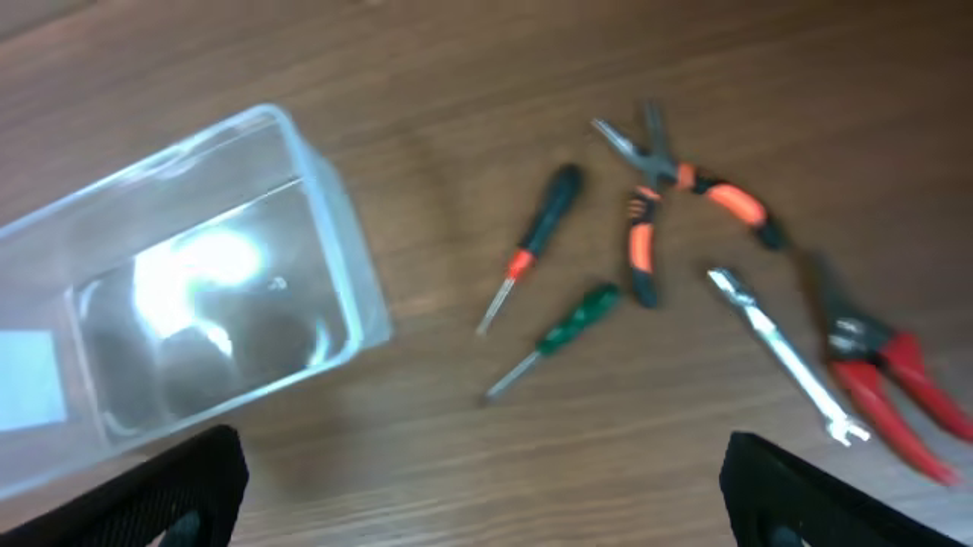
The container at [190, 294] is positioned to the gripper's left.
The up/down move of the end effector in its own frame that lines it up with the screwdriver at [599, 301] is 0.099 meters down.
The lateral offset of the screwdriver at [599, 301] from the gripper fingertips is 0.085 meters right.
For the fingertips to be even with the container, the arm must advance 0.312 meters.
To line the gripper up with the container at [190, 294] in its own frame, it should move 0.259 meters left and 0.126 meters down.
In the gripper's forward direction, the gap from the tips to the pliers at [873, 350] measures 0.212 meters.
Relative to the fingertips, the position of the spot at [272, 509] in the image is lower.
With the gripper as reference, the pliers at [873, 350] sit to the right.
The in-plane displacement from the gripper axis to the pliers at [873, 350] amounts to 0.266 meters right and 0.116 meters down.
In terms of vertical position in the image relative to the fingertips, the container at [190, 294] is further up.
